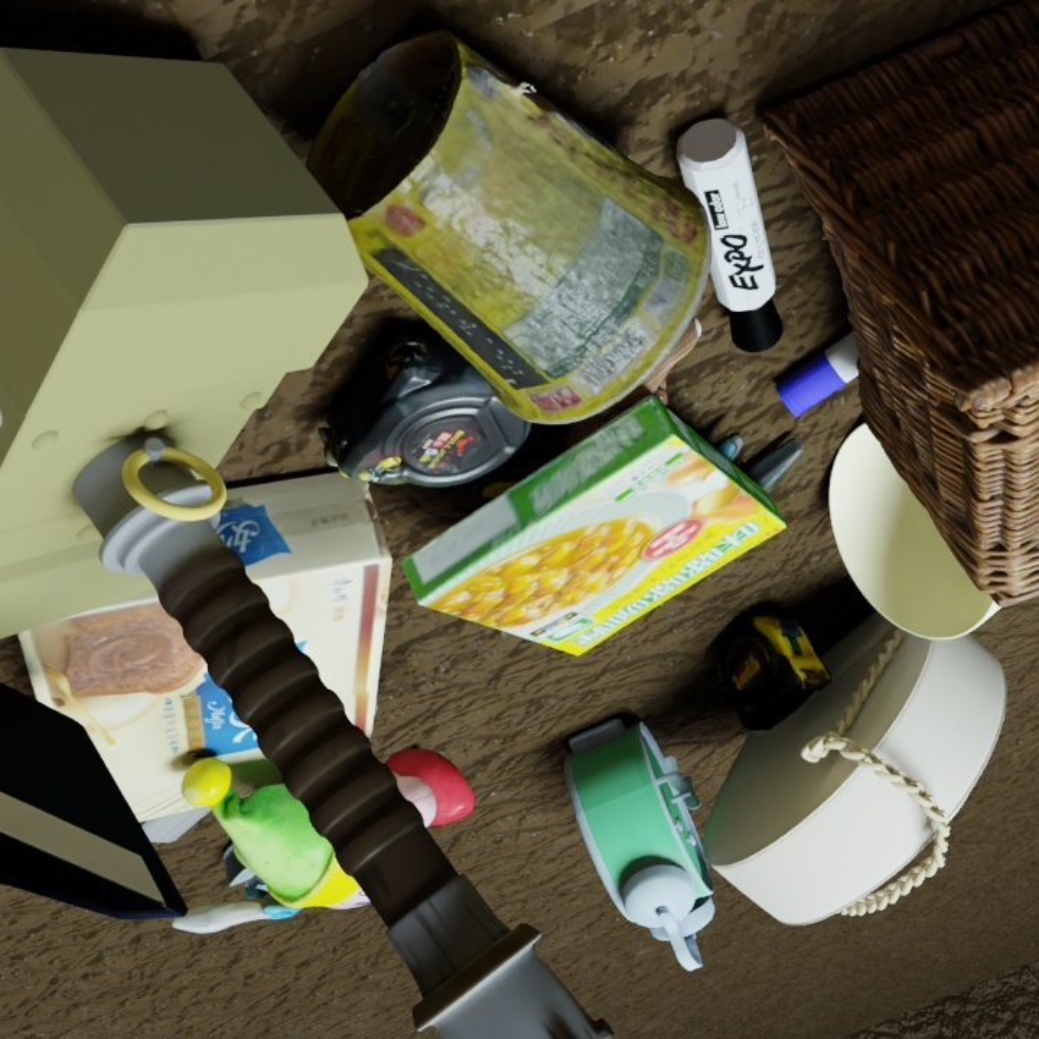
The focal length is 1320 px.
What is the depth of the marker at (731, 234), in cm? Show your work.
Edge pixels: (703, 119), (758, 353)
Actual size parallel to the image plane ≈ 9.6 cm
Apparent size = √((758 - 703)² + (353 - 119)²) = 240 px
Distance = focal length × actual size / apparent size = 1320 × 9.6 / 240 = 52.8 cm
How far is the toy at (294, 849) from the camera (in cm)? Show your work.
Edge pixels: (188, 800), (471, 787)
Actual size parallel to the image plane ≈ 14.3 cm
Apparent size = √((471 - 188)² + (800 - 787)²) = 283 px
Distance = focal length × actual size / apparent size = 1320 × 14.3 / 283 = 66.7 cm
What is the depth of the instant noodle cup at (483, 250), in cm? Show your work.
Edge pixels: (327, 120), (672, 347)
Actual size parallel to the image plane ≈ 13.5 cm
Apparent size = √((672 - 327)² + (347 - 120)²) = 413 px
Distance = focal length × actual size / apparent size = 1320 × 13.5 / 413 = 43.1 cm
